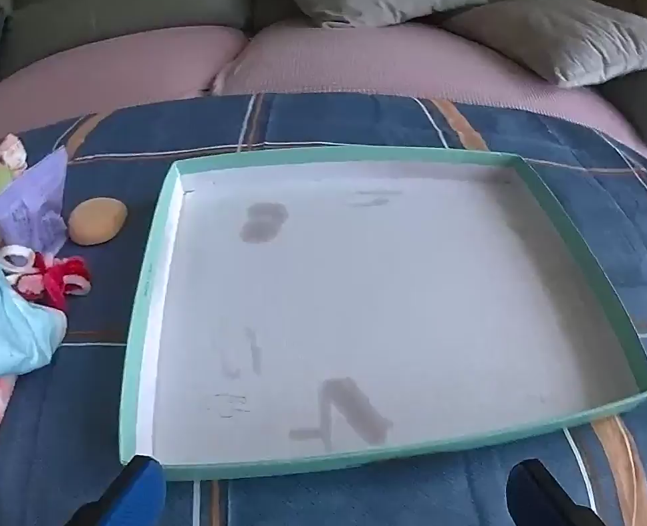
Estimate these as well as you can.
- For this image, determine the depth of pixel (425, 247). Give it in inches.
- approx. 11 inches
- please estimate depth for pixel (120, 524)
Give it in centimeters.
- approx. 7 centimeters
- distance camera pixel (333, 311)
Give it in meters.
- approx. 0.24 meters
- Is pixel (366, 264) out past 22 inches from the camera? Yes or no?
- no
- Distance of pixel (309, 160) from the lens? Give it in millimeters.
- approx. 322 millimeters
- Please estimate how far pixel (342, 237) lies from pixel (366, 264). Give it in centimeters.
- approx. 3 centimeters
